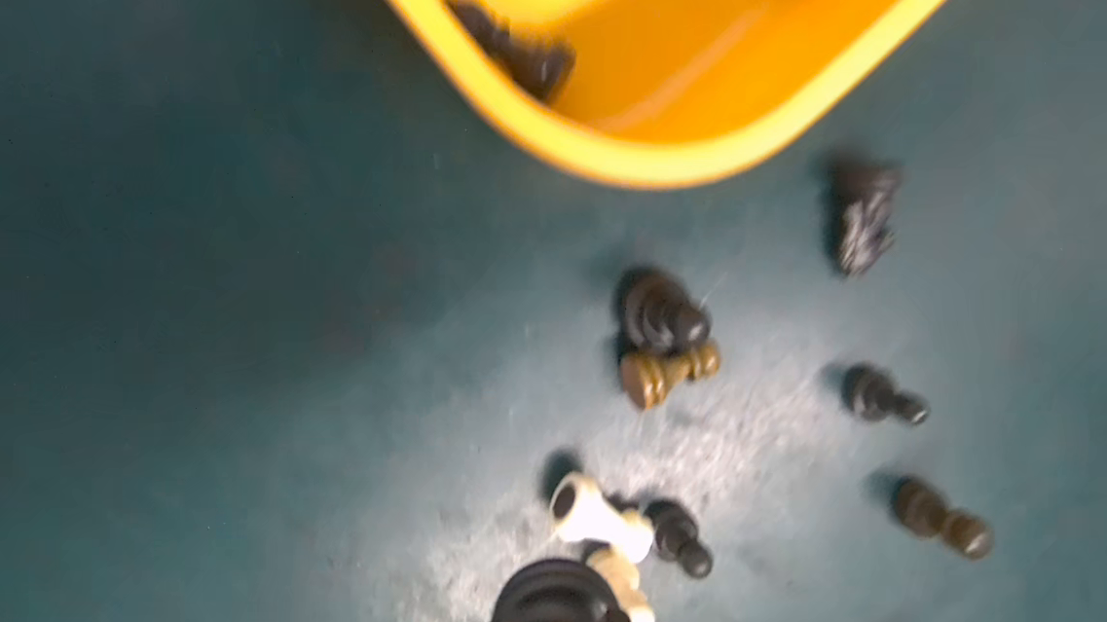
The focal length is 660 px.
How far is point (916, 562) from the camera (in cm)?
21.1
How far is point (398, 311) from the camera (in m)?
0.178
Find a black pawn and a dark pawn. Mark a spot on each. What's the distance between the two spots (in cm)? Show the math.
Black pawn: at (666, 323), depth ≈ 17.0 cm
Dark pawn: at (679, 534), depth ≈ 18.6 cm
Gap across the image ≈ 5.7 cm
Depth gap = 18.6 − 17.0 = 1.6 cm
Straight-line distance = √(gap across the image² + depth gap²) = √(5.7² + 1.6²) = 5.9 cm
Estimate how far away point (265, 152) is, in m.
0.169
